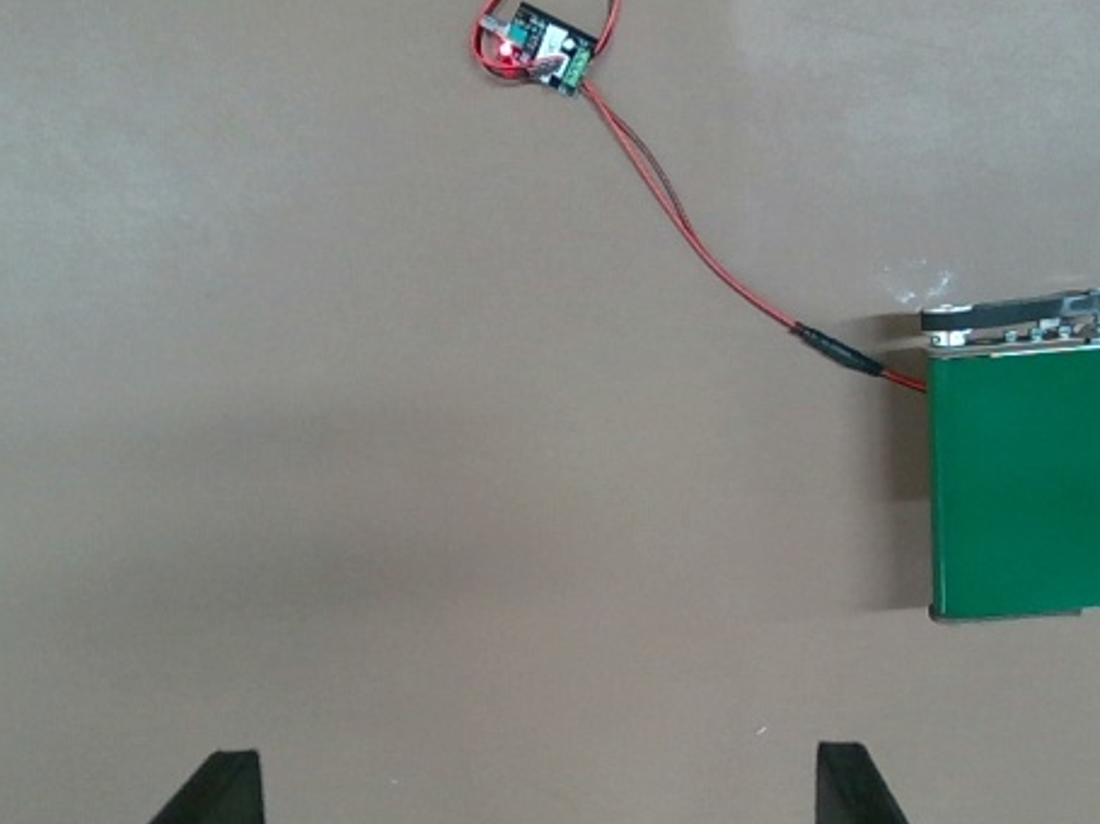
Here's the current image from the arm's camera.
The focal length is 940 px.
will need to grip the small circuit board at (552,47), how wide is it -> Around 3.3cm, I'd say.
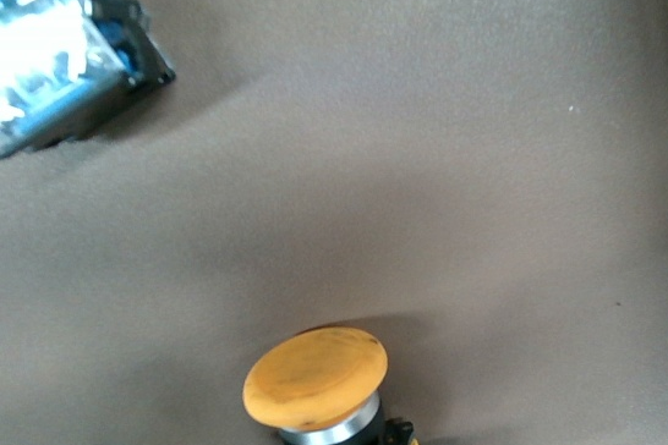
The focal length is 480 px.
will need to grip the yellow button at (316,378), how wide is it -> Around 3.9cm, I'd say.
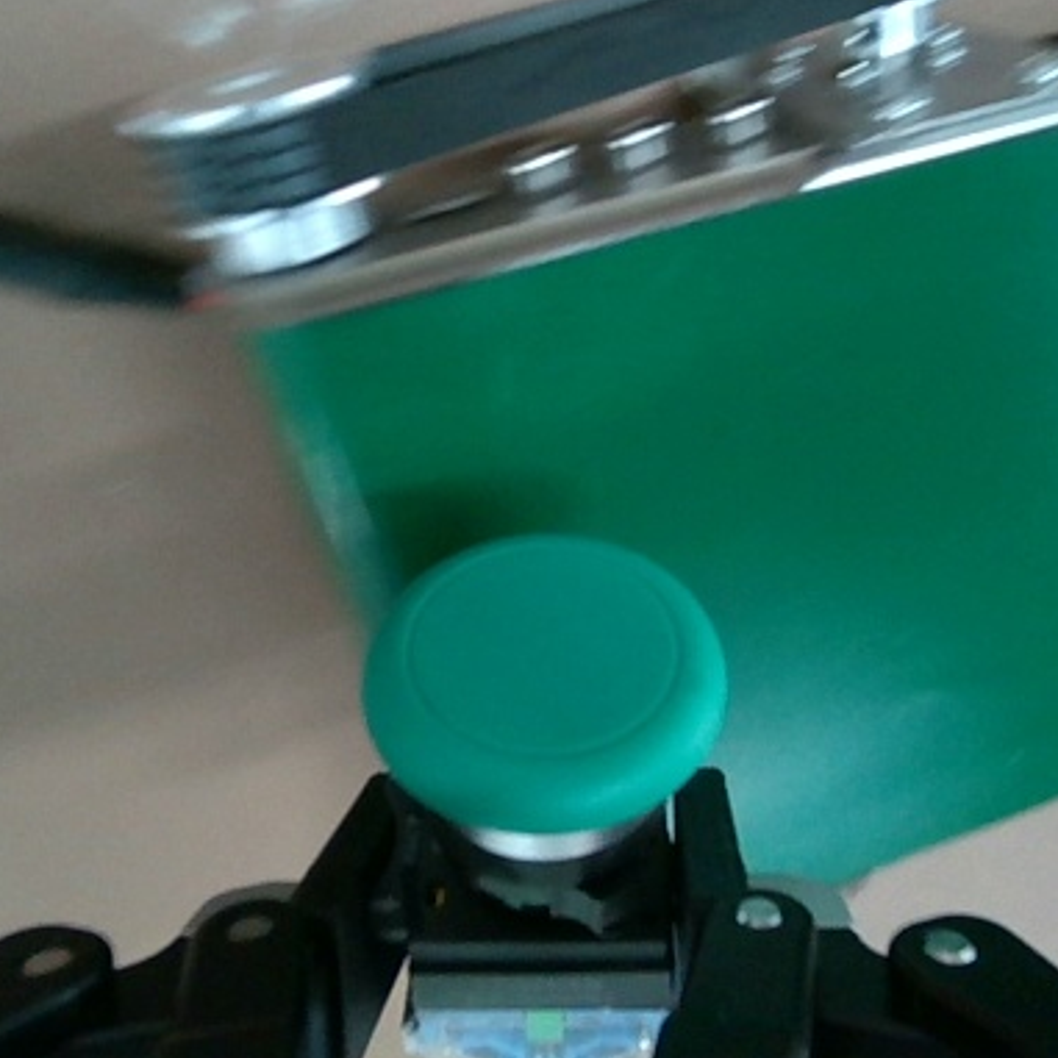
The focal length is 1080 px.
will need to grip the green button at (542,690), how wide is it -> Around 4.0cm, I'd say.
